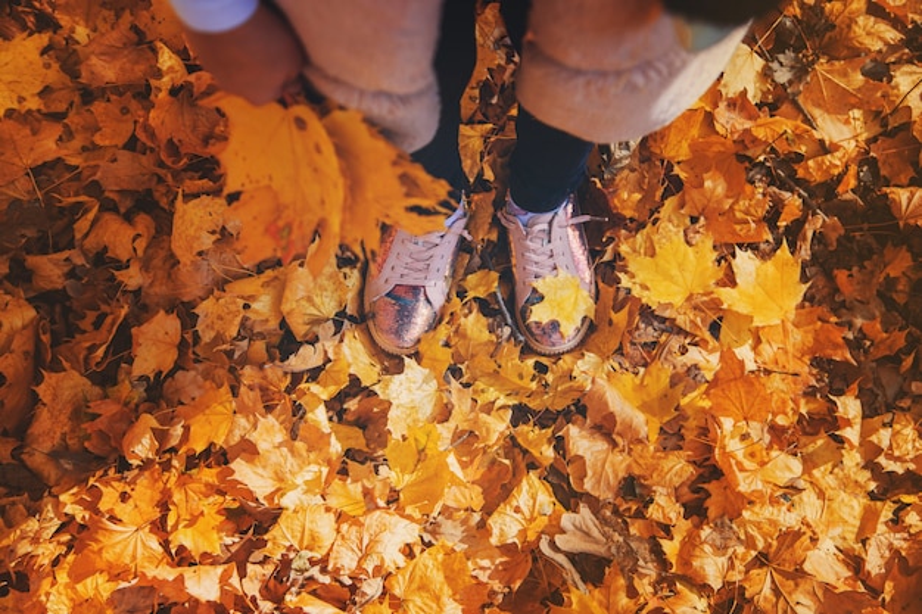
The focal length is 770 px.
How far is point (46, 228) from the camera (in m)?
0.85
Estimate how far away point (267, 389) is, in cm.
83.0
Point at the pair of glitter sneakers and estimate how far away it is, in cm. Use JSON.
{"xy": [432, 271], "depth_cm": 85.4}
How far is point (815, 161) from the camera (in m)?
0.90
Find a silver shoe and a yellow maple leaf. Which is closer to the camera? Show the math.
Silver shoe: at (547, 261), depth ≈ 86.1 cm
Yellow maple leaf: at (283, 178), depth ≈ 51.2 cm
Compare the depths: 51.2 < 86.1
Answer: yellow maple leaf
